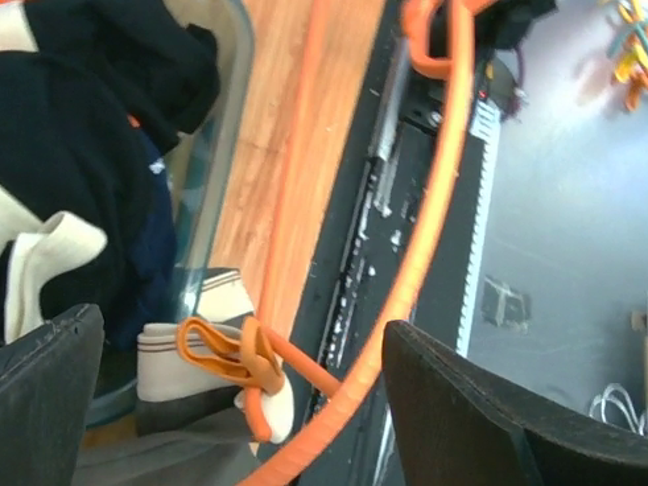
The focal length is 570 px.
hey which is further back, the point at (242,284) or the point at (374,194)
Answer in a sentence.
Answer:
It would be the point at (374,194).
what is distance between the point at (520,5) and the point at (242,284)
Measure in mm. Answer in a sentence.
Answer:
It comes to 340 mm.
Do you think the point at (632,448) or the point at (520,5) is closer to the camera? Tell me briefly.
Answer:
Looks like the point at (632,448).
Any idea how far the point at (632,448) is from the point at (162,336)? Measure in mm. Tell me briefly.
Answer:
Somewhere around 209 mm.
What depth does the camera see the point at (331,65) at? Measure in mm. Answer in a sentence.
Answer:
It's 576 mm away.
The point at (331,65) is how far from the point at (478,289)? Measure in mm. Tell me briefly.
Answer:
Best guess: 260 mm.
